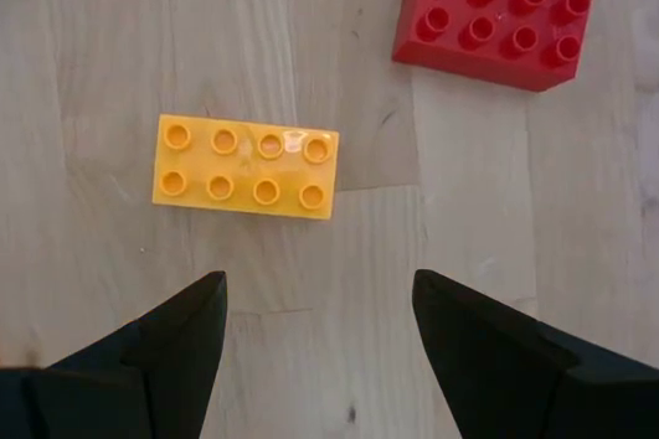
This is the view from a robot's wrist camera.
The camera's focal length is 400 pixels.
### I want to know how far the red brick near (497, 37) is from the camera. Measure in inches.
5.6 in

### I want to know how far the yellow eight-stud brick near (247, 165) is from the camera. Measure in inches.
5.4 in

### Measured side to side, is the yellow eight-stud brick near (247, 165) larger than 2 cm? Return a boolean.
true

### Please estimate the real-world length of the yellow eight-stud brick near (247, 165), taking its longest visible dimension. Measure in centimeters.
6.2 cm

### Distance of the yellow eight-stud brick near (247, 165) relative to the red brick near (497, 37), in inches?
4.0 in

